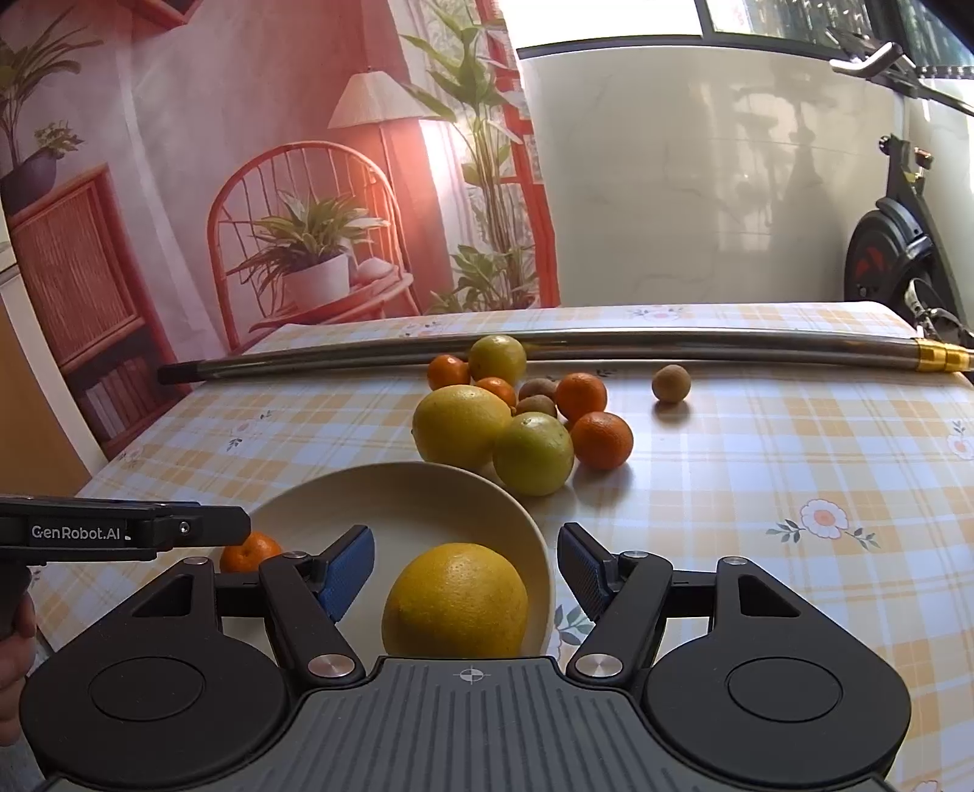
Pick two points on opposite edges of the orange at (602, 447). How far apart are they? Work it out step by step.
Physical size ≈ 3.4 cm
Edge pixels: (602, 412), (602, 469)
Apparent size = 469 - 412 = 57 px
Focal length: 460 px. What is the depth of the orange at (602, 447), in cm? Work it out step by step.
Distance from the camera = focal length · physical size / apparent size = 460 · 3.4 / 57 = 27.4 cm
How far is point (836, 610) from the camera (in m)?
0.14
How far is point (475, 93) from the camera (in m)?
0.90
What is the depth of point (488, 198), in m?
1.03
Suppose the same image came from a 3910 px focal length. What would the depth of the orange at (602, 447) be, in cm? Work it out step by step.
Distance from the camera = focal length · physical size / apparent size = 3910 · 3.4 / 57 = 233.2 cm
